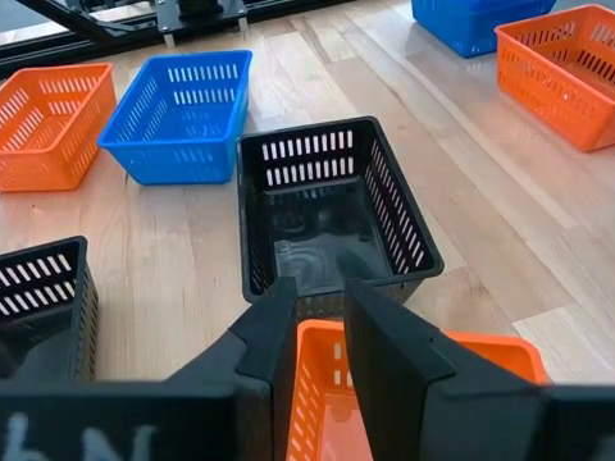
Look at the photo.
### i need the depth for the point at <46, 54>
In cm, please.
55.2 cm.

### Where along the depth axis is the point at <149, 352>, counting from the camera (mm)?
262 mm.

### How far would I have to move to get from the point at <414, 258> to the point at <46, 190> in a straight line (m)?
0.344 m.

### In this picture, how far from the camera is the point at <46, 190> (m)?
0.383 m.

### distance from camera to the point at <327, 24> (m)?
0.594 m.

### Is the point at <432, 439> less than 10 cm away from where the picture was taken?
Yes.

